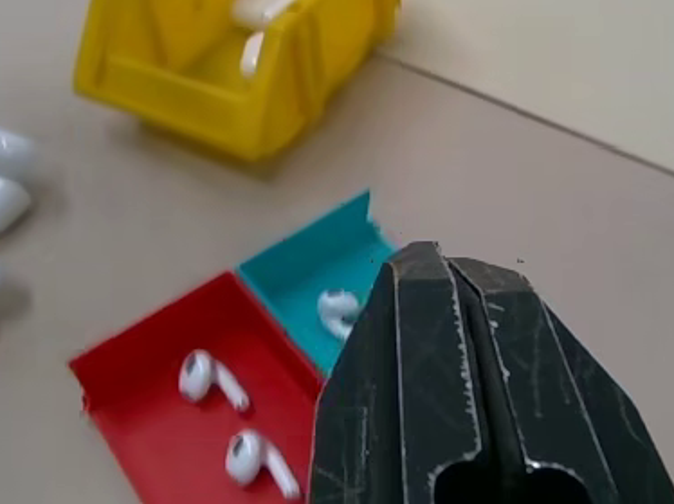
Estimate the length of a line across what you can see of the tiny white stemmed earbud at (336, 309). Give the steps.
Real span ≈ 1.8 cm
Edges: (328, 330), (344, 290)
Span in the image = √((344 − 328)² + (330 − 290)²) = 43 px
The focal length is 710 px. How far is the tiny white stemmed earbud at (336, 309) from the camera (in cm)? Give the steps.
Depth = focal length × real span / span in the image = 710 × 1.8 / 43 = 29.7 cm
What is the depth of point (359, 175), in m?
0.380
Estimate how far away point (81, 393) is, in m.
0.298
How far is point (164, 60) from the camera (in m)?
0.397
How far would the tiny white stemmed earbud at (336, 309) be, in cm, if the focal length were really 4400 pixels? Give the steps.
Depth = focal length × real span / span in the image = 4400 × 1.8 / 43 = 184.2 cm
